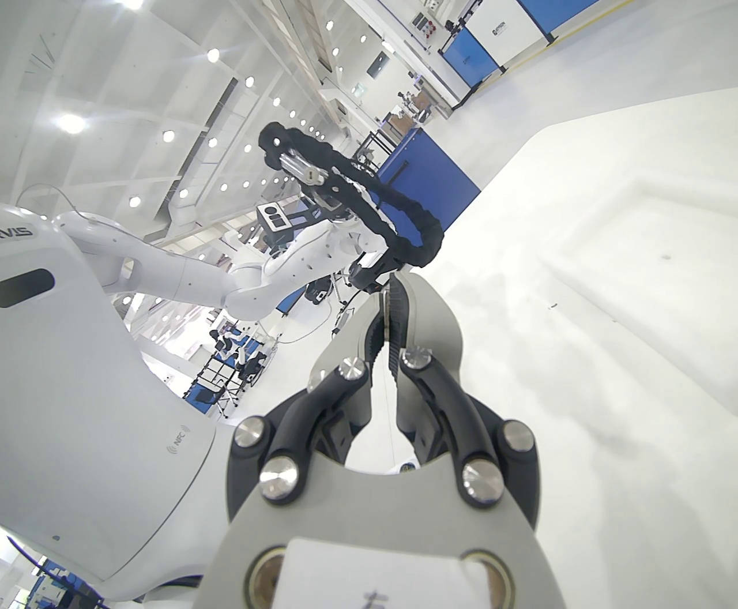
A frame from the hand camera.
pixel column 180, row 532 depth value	10 in.
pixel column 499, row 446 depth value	3 in.
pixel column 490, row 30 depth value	148 in.
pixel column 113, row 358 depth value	12 in.
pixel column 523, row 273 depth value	17 in.
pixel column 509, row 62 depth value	163 in.
